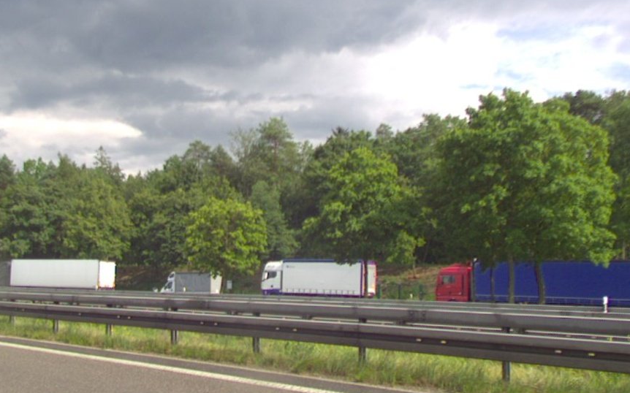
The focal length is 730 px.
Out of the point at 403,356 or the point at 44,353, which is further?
the point at 44,353

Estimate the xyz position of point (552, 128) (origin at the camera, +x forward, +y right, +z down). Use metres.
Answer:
(36.63, 10.71, -2.98)

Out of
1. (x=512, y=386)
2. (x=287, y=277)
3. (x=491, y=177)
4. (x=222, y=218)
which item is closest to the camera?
(x=512, y=386)

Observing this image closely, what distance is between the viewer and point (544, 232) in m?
39.1

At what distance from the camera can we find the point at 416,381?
29.2 ft

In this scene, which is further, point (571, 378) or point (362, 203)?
point (362, 203)

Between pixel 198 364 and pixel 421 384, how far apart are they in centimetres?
366

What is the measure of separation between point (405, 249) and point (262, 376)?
2476 inches

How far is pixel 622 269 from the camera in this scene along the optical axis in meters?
51.2

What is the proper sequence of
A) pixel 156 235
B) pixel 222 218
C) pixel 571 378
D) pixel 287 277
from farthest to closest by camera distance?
pixel 156 235
pixel 287 277
pixel 222 218
pixel 571 378

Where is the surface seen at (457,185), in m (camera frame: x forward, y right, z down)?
(38.84, 7.02, -0.44)

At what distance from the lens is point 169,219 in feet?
255

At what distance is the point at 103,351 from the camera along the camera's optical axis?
12324mm

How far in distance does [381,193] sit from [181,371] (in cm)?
3413

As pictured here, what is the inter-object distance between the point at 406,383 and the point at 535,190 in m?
35.9

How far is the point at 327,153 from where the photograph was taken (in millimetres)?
80154

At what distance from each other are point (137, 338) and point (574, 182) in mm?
26543

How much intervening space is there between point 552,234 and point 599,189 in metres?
2.83

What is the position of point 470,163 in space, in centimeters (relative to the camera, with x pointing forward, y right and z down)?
(4288, 838, -167)

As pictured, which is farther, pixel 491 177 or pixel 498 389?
pixel 491 177

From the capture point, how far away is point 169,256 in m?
76.5

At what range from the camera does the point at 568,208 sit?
35.9 m

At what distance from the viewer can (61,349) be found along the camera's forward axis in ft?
42.8
